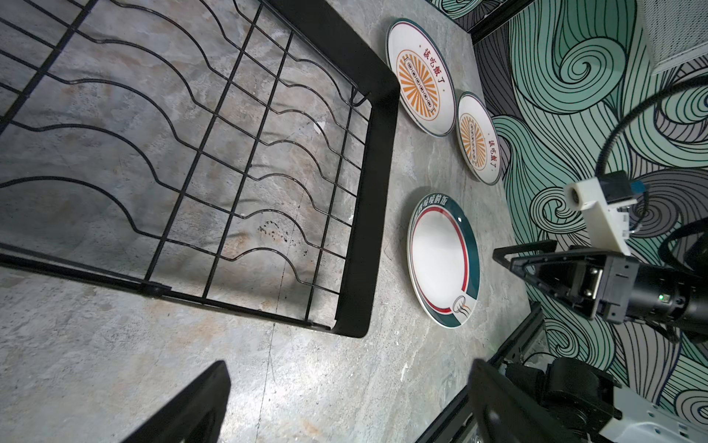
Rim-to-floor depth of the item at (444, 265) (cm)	1.8
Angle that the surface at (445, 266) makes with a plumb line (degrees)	88
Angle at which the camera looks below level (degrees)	49
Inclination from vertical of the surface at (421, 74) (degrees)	88
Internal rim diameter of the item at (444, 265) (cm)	18.5
